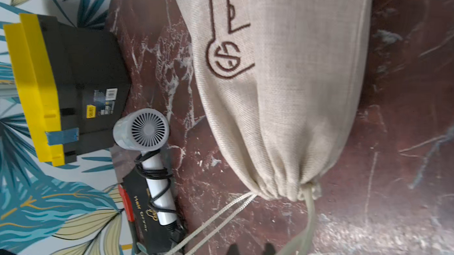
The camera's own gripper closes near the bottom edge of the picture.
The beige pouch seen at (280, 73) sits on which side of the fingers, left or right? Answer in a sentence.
To line up with the beige pouch seen at (280, 73), the gripper must shift right.

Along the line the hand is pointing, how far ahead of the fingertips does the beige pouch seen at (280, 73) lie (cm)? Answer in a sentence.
In the pointing direction, the distance still to close between the jaws and the beige pouch seen at (280, 73) is 4.4cm.

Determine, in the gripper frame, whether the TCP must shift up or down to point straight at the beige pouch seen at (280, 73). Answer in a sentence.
To aim directly at the beige pouch seen at (280, 73), the end effector must shift, in its own frame, up.

